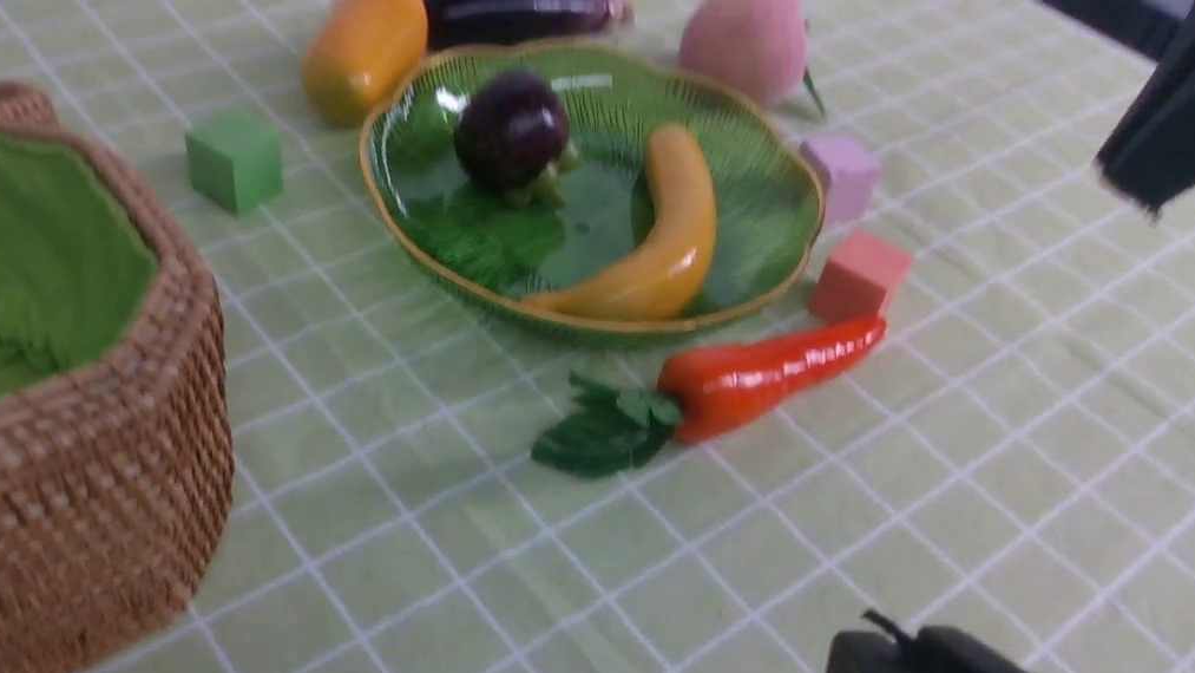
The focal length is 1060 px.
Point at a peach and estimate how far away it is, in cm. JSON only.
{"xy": [742, 48], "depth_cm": 65.6}
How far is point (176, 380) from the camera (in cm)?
33.2
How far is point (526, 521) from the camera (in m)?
0.48
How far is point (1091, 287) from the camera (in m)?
0.65
